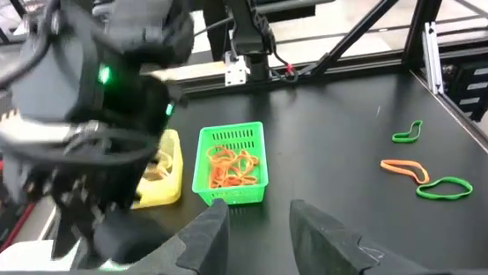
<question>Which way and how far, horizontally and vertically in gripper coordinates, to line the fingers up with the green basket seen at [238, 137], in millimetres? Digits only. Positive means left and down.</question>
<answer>(4, 84)</answer>
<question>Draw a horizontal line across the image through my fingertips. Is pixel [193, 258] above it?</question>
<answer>no</answer>
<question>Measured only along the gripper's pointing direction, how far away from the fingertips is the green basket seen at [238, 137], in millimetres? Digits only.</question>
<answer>421</answer>
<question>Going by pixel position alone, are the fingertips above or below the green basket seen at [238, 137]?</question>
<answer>below</answer>
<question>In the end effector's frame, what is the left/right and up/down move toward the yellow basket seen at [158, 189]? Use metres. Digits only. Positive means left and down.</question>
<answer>(0.133, 0.141)</answer>
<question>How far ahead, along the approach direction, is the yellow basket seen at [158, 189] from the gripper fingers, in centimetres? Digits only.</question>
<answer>31.5</answer>
